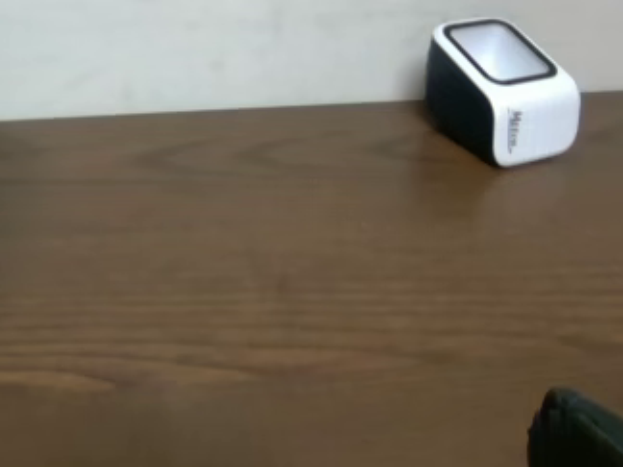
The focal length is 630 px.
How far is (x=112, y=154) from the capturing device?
522mm

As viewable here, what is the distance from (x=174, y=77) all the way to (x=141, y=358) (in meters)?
0.33

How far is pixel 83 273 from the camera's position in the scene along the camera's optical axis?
389mm

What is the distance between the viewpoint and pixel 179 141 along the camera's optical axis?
0.55m

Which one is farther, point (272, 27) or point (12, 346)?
point (272, 27)

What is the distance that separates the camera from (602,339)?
14.23 inches

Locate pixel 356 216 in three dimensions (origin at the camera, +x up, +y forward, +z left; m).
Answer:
(0.013, 0.456, -0.031)

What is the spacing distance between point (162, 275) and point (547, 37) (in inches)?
17.72

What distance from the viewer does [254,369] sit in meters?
0.33

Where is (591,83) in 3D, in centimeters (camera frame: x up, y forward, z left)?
(15.3, 65.8, -28.1)

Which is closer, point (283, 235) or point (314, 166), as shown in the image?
point (283, 235)

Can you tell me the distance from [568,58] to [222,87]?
1.123 feet

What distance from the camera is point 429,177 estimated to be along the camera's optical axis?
504mm

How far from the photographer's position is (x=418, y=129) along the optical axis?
0.57 meters

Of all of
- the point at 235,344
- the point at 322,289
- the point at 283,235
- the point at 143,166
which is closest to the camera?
the point at 235,344

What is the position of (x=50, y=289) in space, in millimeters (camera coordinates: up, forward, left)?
(-35, 375, 162)

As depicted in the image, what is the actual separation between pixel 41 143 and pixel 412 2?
36.3 cm

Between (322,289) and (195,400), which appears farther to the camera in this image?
(322,289)

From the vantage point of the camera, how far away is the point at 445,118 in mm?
557

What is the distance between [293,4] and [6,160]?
29.1 centimetres

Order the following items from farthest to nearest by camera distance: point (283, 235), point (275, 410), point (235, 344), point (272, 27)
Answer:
point (272, 27)
point (283, 235)
point (235, 344)
point (275, 410)

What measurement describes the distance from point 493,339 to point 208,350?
0.15 m

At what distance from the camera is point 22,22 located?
20.84 inches
